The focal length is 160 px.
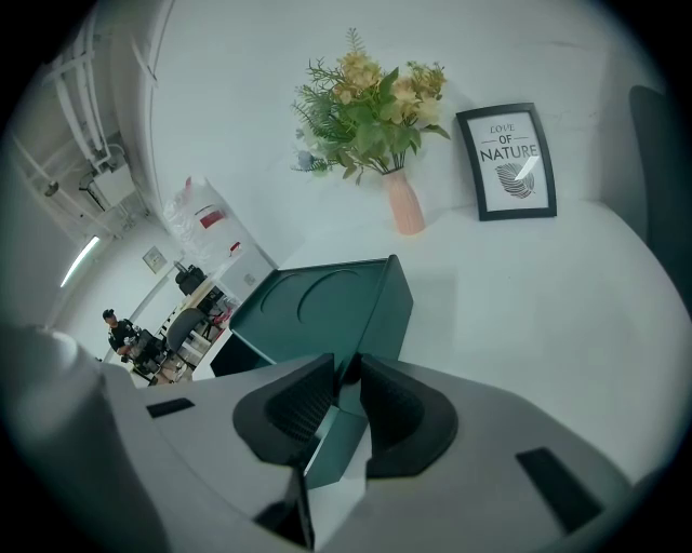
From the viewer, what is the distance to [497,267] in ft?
0.560

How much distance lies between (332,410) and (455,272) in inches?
8.51

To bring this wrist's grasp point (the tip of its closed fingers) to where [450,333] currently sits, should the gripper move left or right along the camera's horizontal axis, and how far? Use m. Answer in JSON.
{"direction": "right", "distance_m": 0.114}

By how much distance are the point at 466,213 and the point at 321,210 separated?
1.301 feet

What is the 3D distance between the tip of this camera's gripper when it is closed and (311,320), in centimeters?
6.0

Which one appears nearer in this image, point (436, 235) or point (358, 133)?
point (358, 133)

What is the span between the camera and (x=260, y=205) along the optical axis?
614 millimetres

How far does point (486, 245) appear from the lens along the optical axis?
0.205 metres

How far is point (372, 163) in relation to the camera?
268 mm

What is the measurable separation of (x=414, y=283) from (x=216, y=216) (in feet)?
3.229

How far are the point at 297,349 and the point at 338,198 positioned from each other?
16.21 inches

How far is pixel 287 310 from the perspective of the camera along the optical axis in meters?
0.192

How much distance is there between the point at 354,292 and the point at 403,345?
0.270ft

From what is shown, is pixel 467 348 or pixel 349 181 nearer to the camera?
pixel 467 348

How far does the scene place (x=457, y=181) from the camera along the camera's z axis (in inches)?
10.86

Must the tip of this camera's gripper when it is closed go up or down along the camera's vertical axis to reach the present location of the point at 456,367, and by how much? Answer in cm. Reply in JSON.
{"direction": "down", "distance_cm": 3.4}

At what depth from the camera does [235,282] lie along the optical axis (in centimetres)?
76.3

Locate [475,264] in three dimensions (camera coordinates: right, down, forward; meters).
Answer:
(0.177, -0.013, 0.194)

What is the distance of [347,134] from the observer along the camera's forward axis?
0.626ft

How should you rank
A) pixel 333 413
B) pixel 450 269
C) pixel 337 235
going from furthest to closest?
1. pixel 337 235
2. pixel 450 269
3. pixel 333 413

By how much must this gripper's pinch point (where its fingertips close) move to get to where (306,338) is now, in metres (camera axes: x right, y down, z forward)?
(-0.031, 0.007, 0.037)

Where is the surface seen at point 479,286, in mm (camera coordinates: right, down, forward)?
(161, 16, 169)

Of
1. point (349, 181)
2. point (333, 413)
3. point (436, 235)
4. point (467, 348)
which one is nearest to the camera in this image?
point (333, 413)

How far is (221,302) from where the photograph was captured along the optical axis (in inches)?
92.37

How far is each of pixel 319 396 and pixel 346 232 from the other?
44.6cm

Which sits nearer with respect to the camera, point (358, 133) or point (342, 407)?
point (342, 407)

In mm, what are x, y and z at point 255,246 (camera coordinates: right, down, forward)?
(-526, -153, 862)
